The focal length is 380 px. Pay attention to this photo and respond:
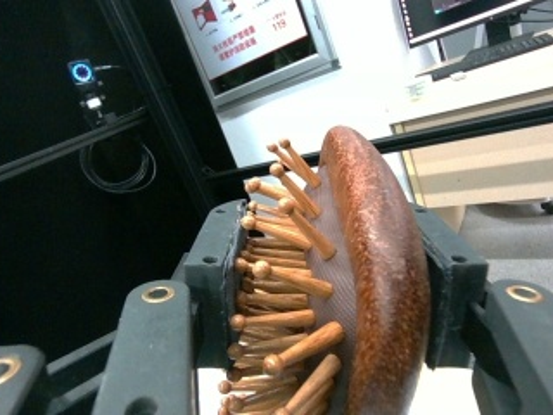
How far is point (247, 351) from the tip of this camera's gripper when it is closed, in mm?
42

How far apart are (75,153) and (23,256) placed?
0.37m

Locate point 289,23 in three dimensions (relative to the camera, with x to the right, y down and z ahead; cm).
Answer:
(4.4, -61.4, 124.6)

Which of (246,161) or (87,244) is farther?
(246,161)

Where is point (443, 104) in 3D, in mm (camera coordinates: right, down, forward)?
(503, -310, 1117)

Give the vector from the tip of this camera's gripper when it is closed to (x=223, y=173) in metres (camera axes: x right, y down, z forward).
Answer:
(-0.208, -0.133, 1.306)

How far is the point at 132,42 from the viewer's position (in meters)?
1.28

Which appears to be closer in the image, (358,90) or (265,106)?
(358,90)

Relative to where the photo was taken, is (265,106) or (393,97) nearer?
(393,97)

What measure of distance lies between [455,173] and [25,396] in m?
1.39

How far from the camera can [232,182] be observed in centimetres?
141.6

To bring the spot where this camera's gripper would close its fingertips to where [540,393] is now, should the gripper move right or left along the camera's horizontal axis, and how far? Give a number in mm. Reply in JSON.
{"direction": "right", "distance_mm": 26}

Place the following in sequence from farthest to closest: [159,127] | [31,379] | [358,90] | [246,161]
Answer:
[246,161] → [159,127] → [358,90] → [31,379]

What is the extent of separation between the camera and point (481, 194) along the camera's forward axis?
1.26m

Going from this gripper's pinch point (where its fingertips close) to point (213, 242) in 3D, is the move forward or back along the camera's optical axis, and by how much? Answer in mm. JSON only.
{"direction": "back", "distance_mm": 23}

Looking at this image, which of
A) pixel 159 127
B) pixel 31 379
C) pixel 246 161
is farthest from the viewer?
pixel 246 161

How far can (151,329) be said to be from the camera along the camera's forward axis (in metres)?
0.07

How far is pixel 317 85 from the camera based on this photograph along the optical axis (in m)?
1.33

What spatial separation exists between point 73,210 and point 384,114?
3.594 feet

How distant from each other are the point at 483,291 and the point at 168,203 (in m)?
1.51

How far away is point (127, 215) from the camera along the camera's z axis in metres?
1.41

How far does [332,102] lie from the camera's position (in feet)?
4.36

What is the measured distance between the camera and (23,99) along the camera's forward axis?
1165 mm

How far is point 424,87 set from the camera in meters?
1.19

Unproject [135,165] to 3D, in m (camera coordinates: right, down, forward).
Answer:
(-0.536, -0.162, 1.440)

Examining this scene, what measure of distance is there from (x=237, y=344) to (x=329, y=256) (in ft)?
0.10

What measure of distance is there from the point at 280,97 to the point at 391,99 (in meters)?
0.41
